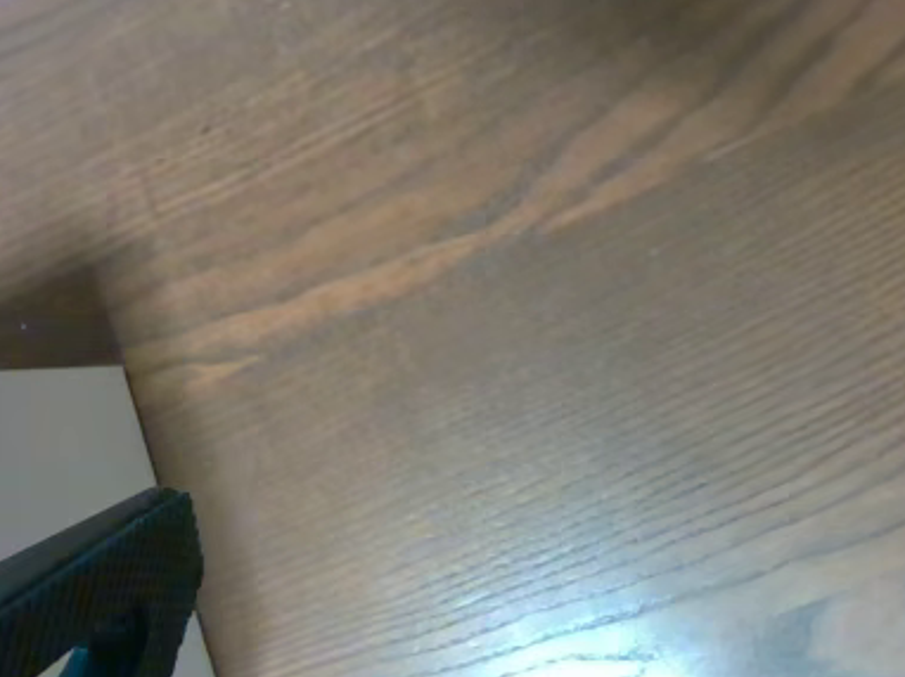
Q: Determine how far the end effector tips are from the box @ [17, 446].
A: About 281 mm.
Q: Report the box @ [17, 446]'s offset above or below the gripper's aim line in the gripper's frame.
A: 106 mm down.
